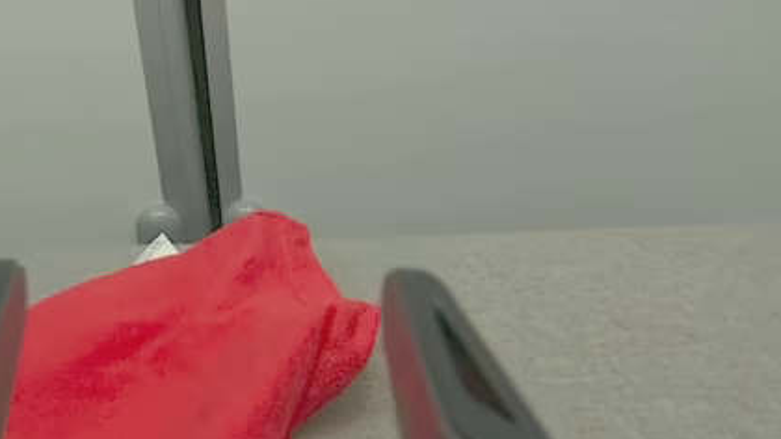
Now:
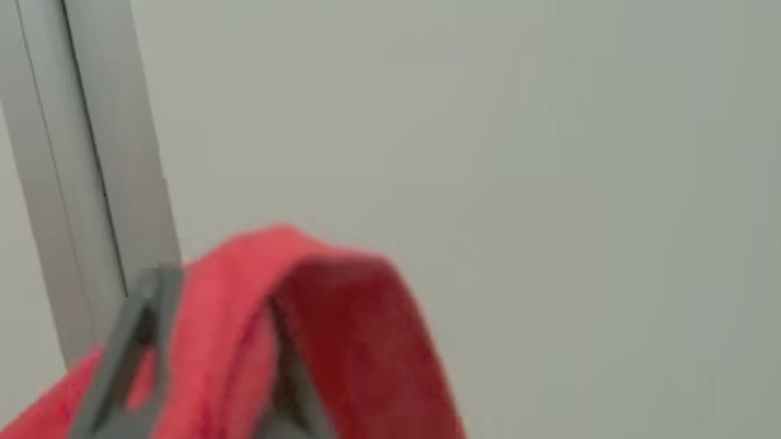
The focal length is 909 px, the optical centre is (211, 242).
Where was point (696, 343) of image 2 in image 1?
out of view
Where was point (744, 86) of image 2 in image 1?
out of view
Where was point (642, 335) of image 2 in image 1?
out of view
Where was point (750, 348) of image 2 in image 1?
out of view
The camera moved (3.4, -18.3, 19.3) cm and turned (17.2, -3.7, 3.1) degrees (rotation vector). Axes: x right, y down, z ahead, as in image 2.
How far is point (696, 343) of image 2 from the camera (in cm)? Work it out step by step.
Match in image 1: out of view, so can't triangulate
Depth ≈ 39.2 cm
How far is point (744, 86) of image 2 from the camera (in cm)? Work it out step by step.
Match in image 1: out of view, so can't triangulate
Depth ≈ 36.8 cm
